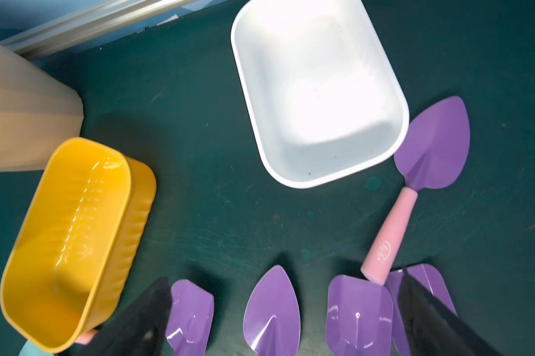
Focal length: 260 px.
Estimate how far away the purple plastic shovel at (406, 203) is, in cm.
27.5
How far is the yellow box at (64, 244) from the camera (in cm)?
37.7
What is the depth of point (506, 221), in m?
0.270
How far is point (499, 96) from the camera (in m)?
0.294
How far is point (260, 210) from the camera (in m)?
0.344
